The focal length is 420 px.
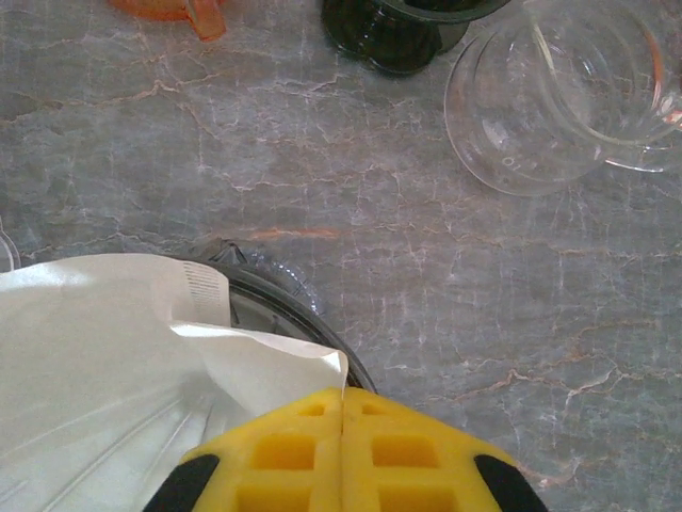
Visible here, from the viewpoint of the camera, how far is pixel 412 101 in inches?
10.40

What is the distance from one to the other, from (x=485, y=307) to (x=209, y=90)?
0.727 feet

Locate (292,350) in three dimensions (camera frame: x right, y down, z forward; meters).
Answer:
(-0.009, 0.017, 0.073)

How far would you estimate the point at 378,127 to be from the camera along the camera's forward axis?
10.31 inches

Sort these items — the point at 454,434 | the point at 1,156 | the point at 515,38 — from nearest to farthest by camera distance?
the point at 454,434 < the point at 1,156 < the point at 515,38

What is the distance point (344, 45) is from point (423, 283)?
0.511 ft

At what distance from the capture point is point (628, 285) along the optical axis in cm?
29.1

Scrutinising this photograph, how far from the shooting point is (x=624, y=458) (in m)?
0.30

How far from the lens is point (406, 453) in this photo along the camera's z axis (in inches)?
2.81

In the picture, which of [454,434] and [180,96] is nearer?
[454,434]

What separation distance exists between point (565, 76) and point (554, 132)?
0.04m

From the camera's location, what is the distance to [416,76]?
0.26 meters

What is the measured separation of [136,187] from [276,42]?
4.75 inches

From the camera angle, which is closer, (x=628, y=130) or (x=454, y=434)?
(x=454, y=434)

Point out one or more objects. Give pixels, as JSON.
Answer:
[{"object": "clear glass dripper", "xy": [554, 96]}, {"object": "white coffee filter", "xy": [97, 353]}]

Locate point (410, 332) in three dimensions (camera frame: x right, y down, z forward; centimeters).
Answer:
(4.3, 5.2, 27.1)

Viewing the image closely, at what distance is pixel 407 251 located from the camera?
0.27 meters

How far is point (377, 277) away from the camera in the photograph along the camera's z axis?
0.27 metres
